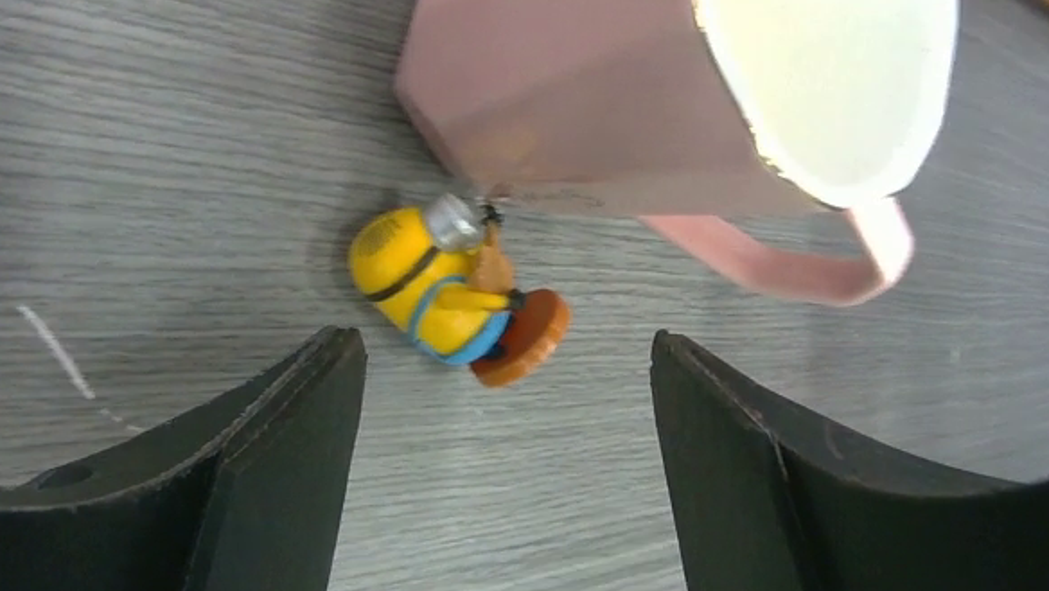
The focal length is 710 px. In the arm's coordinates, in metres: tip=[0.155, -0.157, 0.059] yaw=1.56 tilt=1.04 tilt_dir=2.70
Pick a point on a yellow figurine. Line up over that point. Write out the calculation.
Yellow figurine: pixel (433, 266)
Spot straight below the gripper: (445, 344)
Error right in the image: about -0.003 m
Error up in the image: about 0.018 m
Image right, in the arm's axes = (cos(yaw), sin(yaw)) = (cos(1.56), sin(1.56)) = (0.011, 1.000)
Image up, in the arm's axes = (-sin(yaw), cos(yaw)) = (-1.000, 0.011)
Move = error right * image right + error up * image up = -0.003 * (0.011, 1.000) + 0.018 * (-1.000, 0.011) = (-0.018, -0.003) m
New position = tip + move = (0.155, -0.157) + (-0.018, -0.003) = (0.137, -0.160) m
Distance to move = sqrt((-0.018)^2 + (-0.003)^2) = 0.018 m
Lined up to begin with (within 0.02 m)? 0.018 < 0.02, so yes
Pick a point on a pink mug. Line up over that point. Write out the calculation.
Pink mug: pixel (692, 29)
Spot straight below the gripper: (445, 344)
Error right in the image: about -0.011 m (measured in the arm's xy plane; from this camera angle, the point appears right of the landing spot)
Error up in the image: about 0.049 m
Image right, in the arm's axes = (cos(yaw), sin(yaw)) = (cos(1.56), sin(1.56)) = (0.011, 1.000)
Image up, in the arm's axes = (-sin(yaw), cos(yaw)) = (-1.000, 0.011)
Move = error right * image right + error up * image up = -0.011 * (0.011, 1.000) + 0.049 * (-1.000, 0.011) = (-0.049, -0.010) m
New position = tip + move = (0.155, -0.157) + (-0.049, -0.010) = (0.106, -0.167) m
Distance to move = sqrt((-0.049)^2 + (-0.010)^2) = 0.050 m
Lined up to begin with (within 0.02 m)? 0.050 >= 0.02, so no
